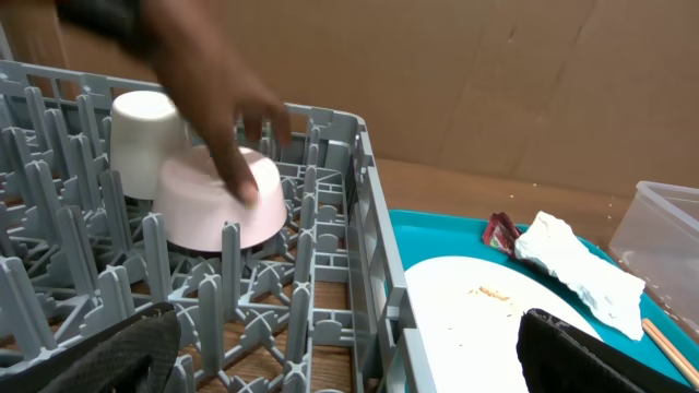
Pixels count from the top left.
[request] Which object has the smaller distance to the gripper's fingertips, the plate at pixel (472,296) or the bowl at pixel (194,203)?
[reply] The bowl
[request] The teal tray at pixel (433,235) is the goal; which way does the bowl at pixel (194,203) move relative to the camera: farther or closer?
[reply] Farther
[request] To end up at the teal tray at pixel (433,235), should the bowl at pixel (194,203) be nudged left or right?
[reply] Right
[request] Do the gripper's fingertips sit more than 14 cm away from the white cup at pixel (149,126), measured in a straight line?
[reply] Yes
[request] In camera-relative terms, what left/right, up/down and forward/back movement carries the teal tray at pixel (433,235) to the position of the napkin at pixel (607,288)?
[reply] 16.1 cm right; 4.7 cm down; 8.1 cm back
